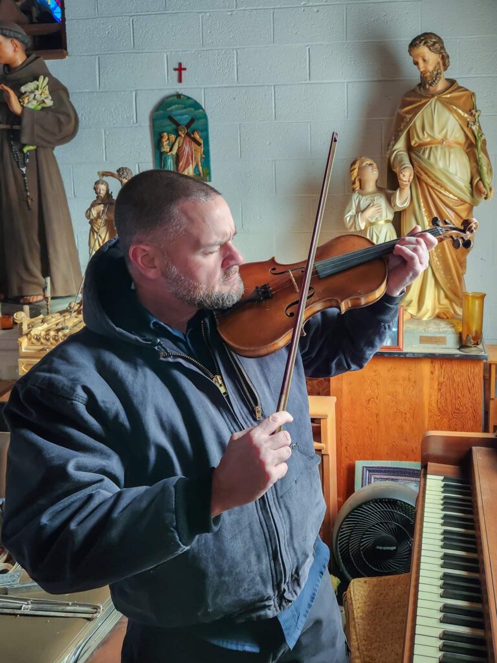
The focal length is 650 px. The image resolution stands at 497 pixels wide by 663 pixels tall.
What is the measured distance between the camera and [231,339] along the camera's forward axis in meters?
1.19

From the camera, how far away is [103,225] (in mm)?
3092

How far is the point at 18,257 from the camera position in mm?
3199

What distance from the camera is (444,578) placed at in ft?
4.00

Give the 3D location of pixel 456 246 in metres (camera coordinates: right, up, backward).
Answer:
(0.47, 0.19, -1.46)

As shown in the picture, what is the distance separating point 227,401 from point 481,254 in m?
2.19

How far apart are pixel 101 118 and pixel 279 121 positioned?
0.89 m

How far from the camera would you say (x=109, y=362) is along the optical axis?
1035 mm

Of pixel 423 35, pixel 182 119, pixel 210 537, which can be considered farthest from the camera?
pixel 182 119

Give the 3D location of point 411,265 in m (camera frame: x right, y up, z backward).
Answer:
(0.32, 0.13, -1.27)

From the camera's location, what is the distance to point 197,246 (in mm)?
1126

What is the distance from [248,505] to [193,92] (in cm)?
252

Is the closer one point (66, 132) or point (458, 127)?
point (458, 127)

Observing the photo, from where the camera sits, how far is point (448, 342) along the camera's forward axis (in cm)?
266

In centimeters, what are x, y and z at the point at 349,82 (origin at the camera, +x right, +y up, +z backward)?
(46, 114, -295)

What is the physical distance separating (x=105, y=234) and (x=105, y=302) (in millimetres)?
2062

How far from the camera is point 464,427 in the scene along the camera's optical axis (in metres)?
2.61

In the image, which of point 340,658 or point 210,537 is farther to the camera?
point 340,658

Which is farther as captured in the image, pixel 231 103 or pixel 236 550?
pixel 231 103

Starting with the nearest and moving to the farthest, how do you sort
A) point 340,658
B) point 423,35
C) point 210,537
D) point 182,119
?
point 210,537 < point 340,658 < point 423,35 < point 182,119

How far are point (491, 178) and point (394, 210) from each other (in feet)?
1.34

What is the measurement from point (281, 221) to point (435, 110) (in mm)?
852

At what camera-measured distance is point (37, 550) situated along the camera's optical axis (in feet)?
2.90
